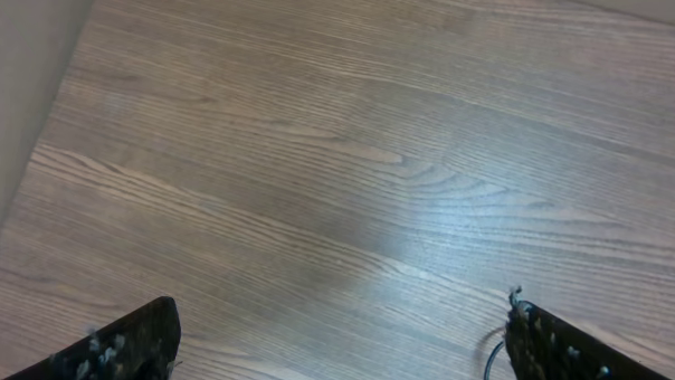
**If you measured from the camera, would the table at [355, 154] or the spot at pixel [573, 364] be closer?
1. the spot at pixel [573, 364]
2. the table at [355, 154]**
1.

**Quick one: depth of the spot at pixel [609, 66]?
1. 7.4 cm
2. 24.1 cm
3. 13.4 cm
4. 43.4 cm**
4.

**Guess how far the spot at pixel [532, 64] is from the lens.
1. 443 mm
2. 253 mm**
1.

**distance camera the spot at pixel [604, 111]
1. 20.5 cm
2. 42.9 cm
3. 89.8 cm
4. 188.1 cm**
2.

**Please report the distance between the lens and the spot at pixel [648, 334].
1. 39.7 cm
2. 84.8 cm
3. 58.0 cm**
1.

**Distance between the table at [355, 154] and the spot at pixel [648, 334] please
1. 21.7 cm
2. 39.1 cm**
2.

